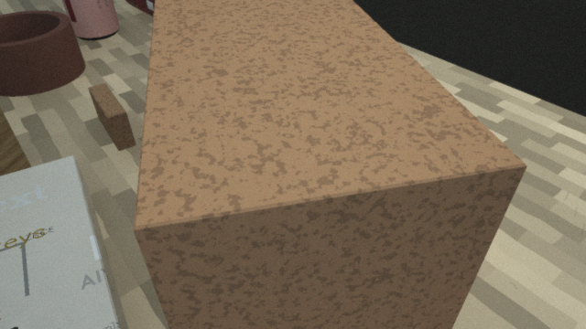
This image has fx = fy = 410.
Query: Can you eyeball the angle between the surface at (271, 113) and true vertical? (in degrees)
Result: 90
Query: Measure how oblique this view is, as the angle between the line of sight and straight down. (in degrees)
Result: 51
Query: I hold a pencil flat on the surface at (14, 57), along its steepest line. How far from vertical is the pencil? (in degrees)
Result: 0
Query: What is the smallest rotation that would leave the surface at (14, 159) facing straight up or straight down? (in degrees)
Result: 90
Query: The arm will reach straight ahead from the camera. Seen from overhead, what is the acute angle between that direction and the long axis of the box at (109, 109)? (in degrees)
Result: 35
